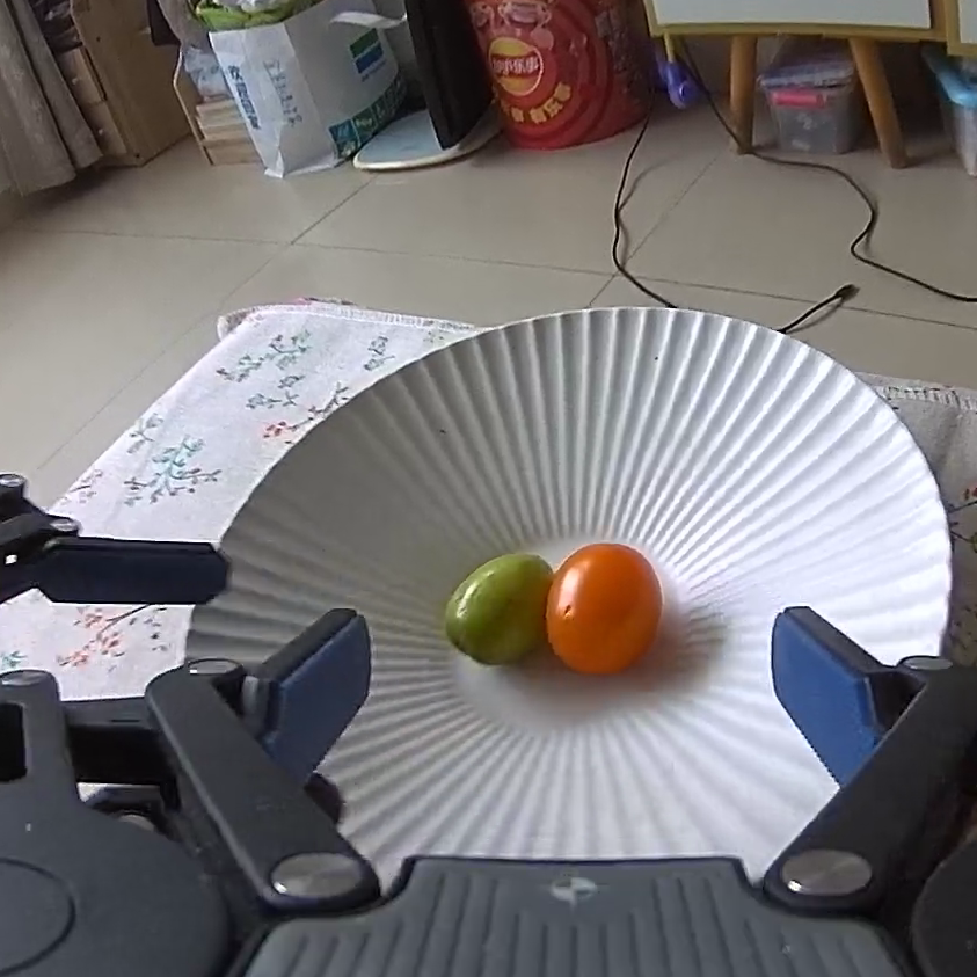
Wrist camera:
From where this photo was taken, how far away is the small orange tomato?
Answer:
0.220 metres
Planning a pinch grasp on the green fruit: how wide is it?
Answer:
0.026 metres
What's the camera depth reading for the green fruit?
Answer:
0.228 metres
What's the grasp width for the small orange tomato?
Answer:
0.030 metres
